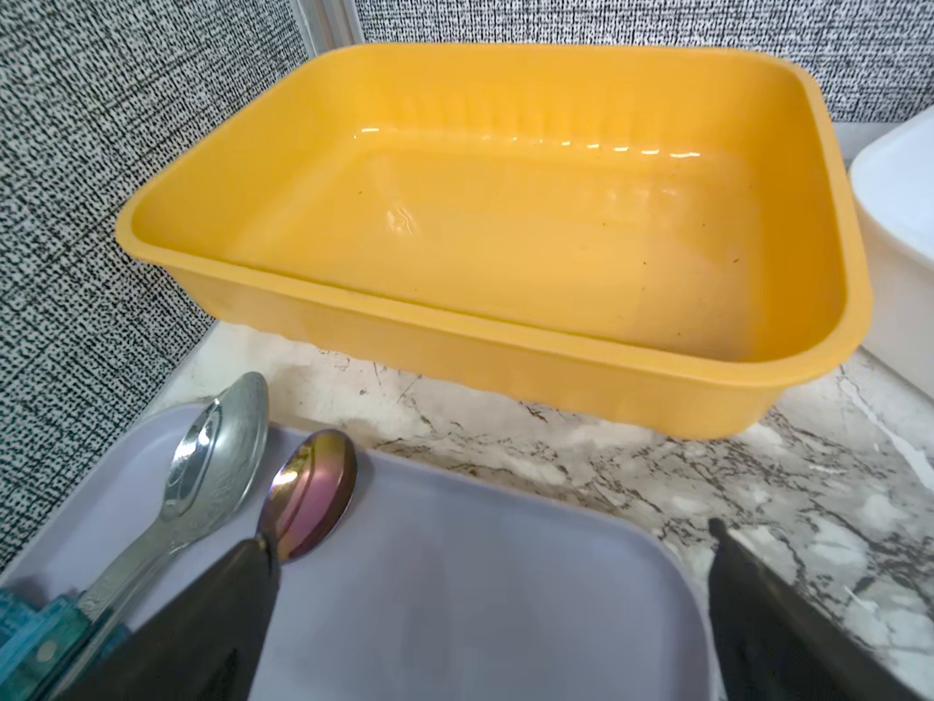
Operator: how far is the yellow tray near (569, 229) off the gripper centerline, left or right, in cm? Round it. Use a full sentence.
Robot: Measured left/right from the fingertips, the yellow tray near (569, 229) sits 6 cm right.
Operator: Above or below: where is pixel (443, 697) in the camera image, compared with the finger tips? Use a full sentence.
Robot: Pixel (443, 697) appears below the finger tips in the camera image.
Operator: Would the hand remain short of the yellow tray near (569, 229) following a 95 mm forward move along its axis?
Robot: yes
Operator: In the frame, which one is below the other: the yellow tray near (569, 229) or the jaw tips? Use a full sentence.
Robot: The jaw tips appear below the yellow tray near (569, 229) in the frame.
